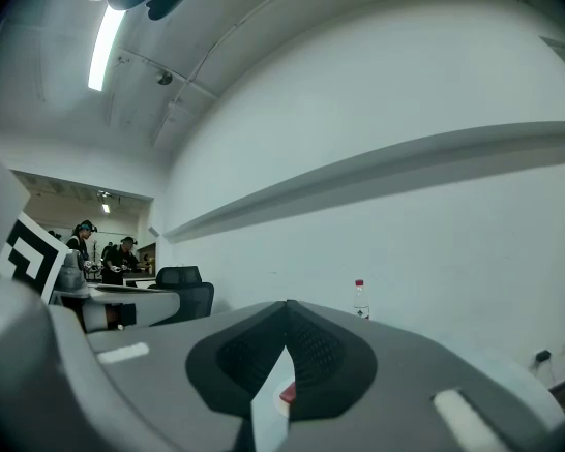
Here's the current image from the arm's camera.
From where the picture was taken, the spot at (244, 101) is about 122.8 centimetres away.
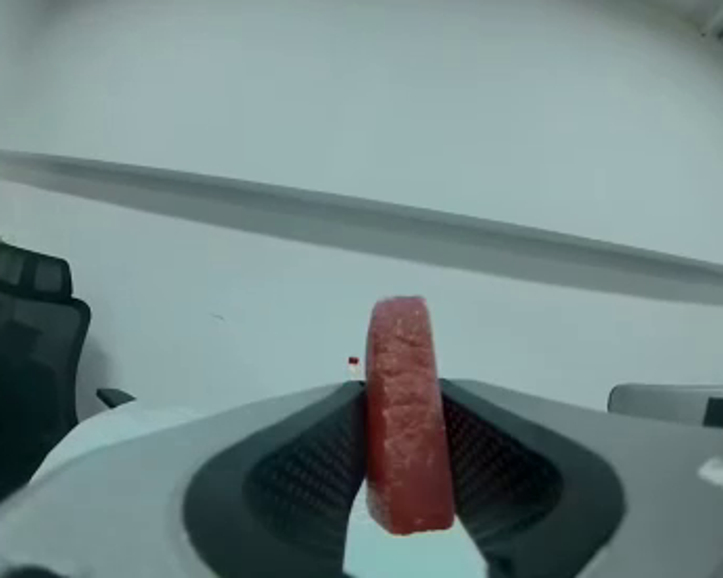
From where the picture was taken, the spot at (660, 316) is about 108.3 centimetres away.
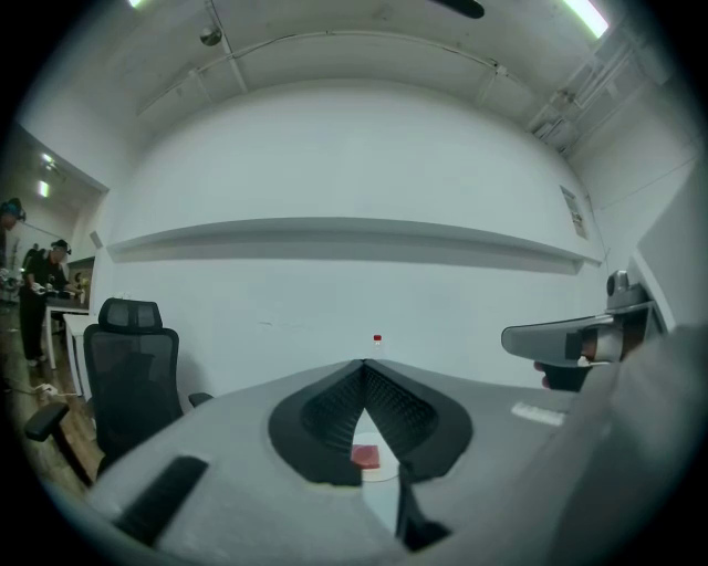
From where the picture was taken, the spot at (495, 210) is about 78.3 centimetres away.
